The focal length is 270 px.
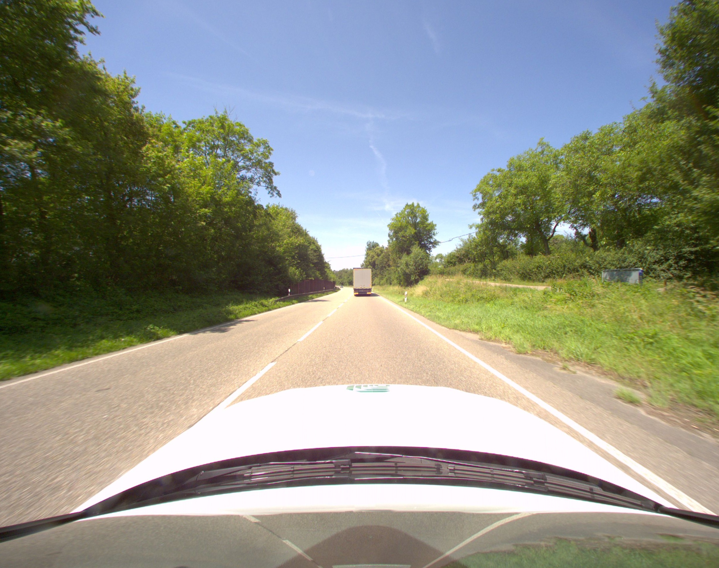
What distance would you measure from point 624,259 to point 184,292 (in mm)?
27824

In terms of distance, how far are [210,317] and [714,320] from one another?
45.5 ft

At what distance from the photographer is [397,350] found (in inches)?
246

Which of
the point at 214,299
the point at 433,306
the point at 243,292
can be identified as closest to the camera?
the point at 433,306

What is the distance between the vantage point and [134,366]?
5.26 metres

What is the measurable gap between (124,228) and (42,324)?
19.0 ft

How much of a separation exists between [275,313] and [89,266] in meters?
8.00

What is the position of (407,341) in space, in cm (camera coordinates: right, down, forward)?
(113, 154, 708)

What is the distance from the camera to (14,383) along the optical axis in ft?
14.6

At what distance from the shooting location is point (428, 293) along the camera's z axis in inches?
981

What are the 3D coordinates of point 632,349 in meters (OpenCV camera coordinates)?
(5.09, 1.26, 5.11)

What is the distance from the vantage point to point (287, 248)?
35.1 m

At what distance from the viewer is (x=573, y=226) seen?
2668 cm

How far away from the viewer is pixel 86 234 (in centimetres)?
1057

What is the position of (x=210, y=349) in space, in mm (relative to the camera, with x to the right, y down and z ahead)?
(-3809, 1634, 6669)

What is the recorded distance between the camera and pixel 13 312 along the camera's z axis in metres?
7.60

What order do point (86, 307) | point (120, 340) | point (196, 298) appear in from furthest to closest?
point (196, 298), point (86, 307), point (120, 340)

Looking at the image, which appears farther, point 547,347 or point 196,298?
point 196,298

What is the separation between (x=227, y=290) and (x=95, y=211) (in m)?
11.4

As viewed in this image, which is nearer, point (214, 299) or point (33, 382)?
point (33, 382)

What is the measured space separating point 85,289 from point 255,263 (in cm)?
1388

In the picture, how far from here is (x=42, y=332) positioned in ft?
25.1

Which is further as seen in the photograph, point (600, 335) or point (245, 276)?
point (245, 276)
